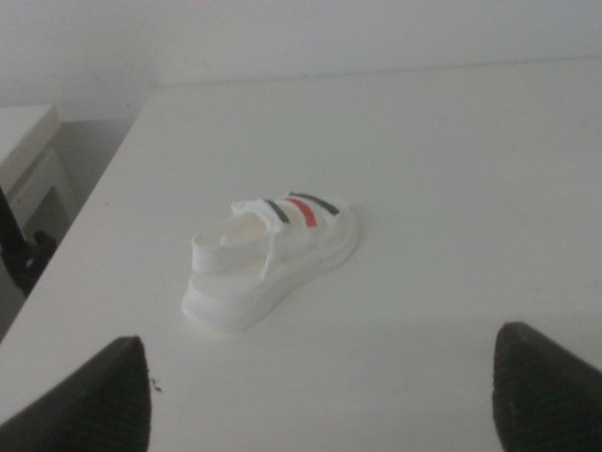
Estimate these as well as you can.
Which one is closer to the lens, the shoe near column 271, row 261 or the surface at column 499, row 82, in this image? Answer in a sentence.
It looks like the shoe near column 271, row 261 is nearer.

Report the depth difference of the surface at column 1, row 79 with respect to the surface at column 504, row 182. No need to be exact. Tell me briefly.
22cm farther.

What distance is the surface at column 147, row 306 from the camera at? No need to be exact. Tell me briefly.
Depth: 34cm.

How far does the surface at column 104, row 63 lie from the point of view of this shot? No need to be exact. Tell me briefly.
Roughly 62cm.

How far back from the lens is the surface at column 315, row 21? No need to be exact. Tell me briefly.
Close to 58cm.

